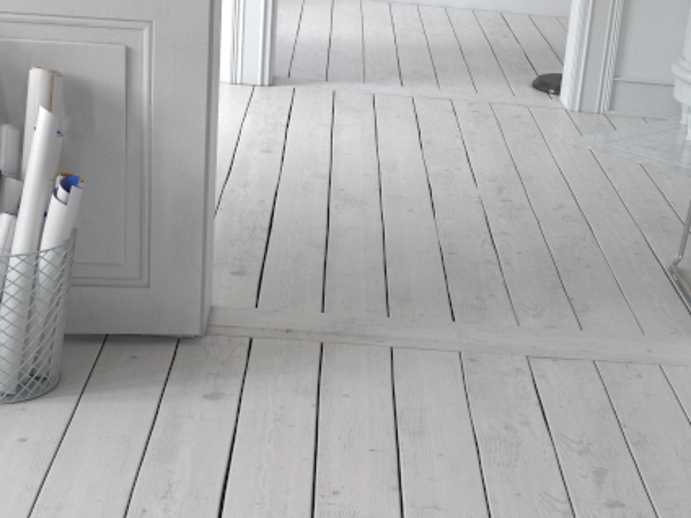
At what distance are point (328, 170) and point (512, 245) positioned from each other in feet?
3.11

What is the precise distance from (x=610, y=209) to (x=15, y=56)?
2404 mm

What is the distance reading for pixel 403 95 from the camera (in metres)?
6.53

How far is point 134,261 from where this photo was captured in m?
3.48

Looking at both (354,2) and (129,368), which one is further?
(354,2)

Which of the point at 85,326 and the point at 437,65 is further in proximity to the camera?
the point at 437,65

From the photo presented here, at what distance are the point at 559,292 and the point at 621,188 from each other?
128 cm

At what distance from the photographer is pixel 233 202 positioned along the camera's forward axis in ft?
15.6

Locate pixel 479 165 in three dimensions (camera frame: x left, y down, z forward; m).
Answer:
(-0.51, -0.35, 5.44)

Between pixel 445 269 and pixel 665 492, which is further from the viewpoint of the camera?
pixel 445 269

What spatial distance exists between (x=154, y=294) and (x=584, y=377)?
42.0 inches

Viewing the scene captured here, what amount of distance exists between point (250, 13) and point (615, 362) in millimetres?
3233

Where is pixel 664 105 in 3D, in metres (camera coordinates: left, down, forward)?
(-1.43, -0.69, 6.50)

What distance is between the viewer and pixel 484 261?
436 cm

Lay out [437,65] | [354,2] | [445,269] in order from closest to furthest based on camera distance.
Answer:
[445,269] → [437,65] → [354,2]

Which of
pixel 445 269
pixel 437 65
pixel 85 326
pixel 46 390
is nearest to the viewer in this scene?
pixel 46 390

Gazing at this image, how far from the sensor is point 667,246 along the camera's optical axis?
464 centimetres

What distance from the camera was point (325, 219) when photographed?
4.65 m

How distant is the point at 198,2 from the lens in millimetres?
3303

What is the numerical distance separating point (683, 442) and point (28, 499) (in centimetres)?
144

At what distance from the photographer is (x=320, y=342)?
363 centimetres

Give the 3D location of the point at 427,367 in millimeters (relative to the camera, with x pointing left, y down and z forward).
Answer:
(-202, 266, 3529)

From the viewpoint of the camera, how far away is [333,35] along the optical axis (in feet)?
25.8
